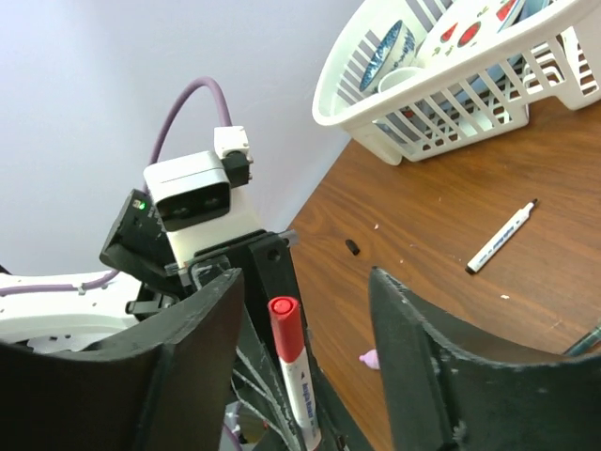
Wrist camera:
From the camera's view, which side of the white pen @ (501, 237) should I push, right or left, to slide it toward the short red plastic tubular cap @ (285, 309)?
right
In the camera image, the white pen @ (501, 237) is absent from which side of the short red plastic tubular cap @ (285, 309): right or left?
left
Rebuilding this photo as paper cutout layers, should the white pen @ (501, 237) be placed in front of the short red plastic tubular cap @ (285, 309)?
no
